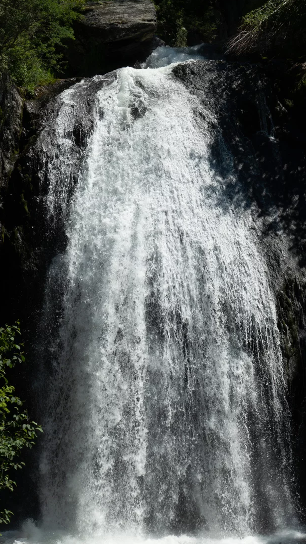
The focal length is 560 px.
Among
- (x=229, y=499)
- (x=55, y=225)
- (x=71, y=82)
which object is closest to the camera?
(x=229, y=499)

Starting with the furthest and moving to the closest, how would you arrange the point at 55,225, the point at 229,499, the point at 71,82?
the point at 71,82 > the point at 55,225 > the point at 229,499

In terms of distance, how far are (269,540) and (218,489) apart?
45.4 inches

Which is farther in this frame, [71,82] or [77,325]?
[71,82]

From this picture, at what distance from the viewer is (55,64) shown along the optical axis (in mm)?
17654

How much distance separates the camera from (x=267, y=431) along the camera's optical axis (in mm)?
10504

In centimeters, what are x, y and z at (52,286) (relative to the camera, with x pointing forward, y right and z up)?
(1128, -201, -28)

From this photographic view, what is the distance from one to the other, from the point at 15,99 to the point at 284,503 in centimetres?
1057

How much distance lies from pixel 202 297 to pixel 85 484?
4.03 metres

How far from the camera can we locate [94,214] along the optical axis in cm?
1182

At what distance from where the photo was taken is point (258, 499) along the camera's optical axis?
10.1 meters

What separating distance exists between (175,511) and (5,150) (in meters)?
8.42

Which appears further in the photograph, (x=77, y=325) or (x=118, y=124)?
(x=118, y=124)

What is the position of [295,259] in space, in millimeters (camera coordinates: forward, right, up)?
(12054, 3047, 262)

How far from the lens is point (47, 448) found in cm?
1047

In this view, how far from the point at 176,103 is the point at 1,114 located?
14.2 ft

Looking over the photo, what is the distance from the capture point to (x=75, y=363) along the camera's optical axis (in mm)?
10673

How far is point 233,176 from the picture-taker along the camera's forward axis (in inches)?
513

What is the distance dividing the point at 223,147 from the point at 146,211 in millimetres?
2982

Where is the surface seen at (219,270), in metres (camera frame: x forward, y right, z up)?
(11.45, 1.34, 0.04)

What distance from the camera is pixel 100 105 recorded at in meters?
13.6

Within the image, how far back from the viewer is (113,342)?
1061cm

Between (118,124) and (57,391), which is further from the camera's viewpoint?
(118,124)
